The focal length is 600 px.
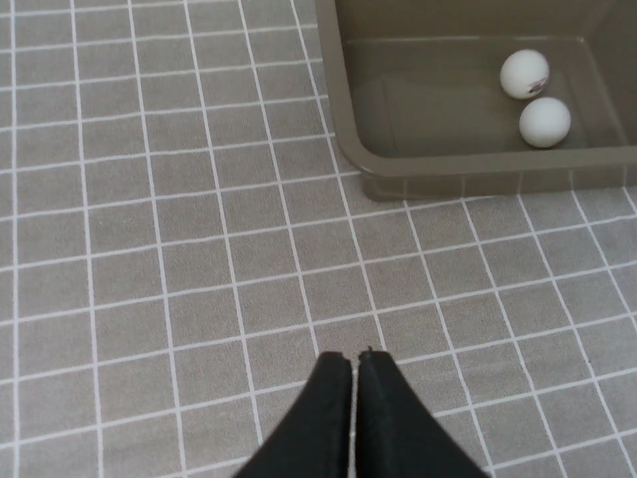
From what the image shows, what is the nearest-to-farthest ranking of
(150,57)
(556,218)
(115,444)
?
1. (115,444)
2. (556,218)
3. (150,57)

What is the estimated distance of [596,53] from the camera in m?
0.549

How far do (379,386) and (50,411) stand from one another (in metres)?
0.344

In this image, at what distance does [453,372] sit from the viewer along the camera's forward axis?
414 millimetres

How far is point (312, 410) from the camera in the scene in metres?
0.090

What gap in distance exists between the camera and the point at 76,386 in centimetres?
38.9

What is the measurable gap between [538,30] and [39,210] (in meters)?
0.453

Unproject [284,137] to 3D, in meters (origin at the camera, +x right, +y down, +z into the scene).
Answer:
(-0.028, -0.083, 0.491)

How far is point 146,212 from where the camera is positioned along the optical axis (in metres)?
0.450

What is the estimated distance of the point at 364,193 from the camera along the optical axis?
0.473 metres

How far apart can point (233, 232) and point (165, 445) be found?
15.5 cm

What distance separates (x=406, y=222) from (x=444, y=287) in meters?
0.060

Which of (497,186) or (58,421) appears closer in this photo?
(58,421)

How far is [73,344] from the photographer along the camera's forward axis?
40.2 centimetres

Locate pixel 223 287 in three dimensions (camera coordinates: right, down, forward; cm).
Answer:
(-6.7, 3.4, 42.9)

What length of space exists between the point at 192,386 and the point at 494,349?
211 millimetres

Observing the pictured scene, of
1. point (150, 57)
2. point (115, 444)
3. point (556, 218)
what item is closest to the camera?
point (115, 444)

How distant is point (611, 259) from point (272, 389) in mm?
283

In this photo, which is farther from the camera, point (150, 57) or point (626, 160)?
point (150, 57)

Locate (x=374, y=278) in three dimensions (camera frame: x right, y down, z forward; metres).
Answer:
(0.042, 0.029, 0.441)

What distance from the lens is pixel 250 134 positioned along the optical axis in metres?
0.490

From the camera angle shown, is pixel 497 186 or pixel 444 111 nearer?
pixel 497 186

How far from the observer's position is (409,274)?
0.445 metres
